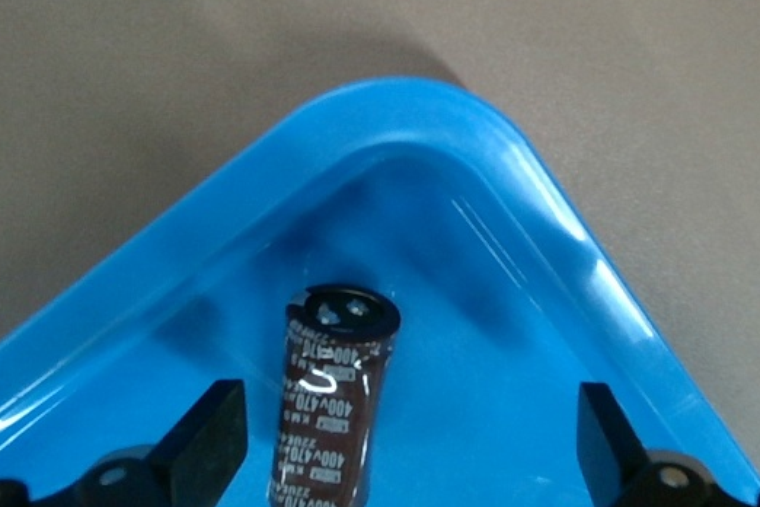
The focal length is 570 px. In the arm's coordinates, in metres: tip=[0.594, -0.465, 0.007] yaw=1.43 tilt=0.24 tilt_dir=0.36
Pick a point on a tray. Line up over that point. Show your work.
Tray: pixel (457, 136)
Spot straight below the gripper: (409, 392)
Offset right in the picture ≈ 0.011 m
Offset up in the picture ≈ 0.085 m
Picture right, in the arm's axes = (cos(yaw), sin(yaw)) = (cos(1.43), sin(1.43)) = (0.140, 0.990)
Picture up, in the arm's axes = (-sin(yaw), cos(yaw)) = (-0.990, 0.140)
Move = offset right * picture right + offset up * picture up = 0.011 * (0.140, 0.990) + 0.085 * (-0.990, 0.140) = (-0.083, 0.023) m
New position = tip + move = (0.594, -0.465) + (-0.083, 0.023) = (0.511, -0.442) m
Length of the move = sqrt((-0.083)^2 + 0.023^2) = 0.086 m
Lined up before the move (within 0.02 m)? 0.086 >= 0.02, so no
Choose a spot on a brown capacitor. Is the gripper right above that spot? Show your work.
Brown capacitor: pixel (332, 404)
Spot straight below the gripper: (409, 392)
Offset right in the picture ≈ -0.020 m
Offset up in the picture ≈ 0.018 m (as if seen from straight overhead; perspective puts the point's pixel below the landing spot)
Picture right, in the arm's axes = (cos(yaw), sin(yaw)) = (cos(1.43), sin(1.43)) = (0.140, 0.990)
Picture up, in the arm's axes = (-sin(yaw), cos(yaw)) = (-0.990, 0.140)
Move = offset right * picture right + offset up * picture up = -0.020 * (0.140, 0.990) + 0.018 * (-0.990, 0.140) = (-0.021, -0.017) m
New position = tip + move = (0.594, -0.465) + (-0.021, -0.017) = (0.573, -0.482) m
Length of the move = sqrt((-0.021)^2 + (-0.017)^2) = 0.027 m
Lined up (within 0.02 m)? 0.027 >= 0.02, so no
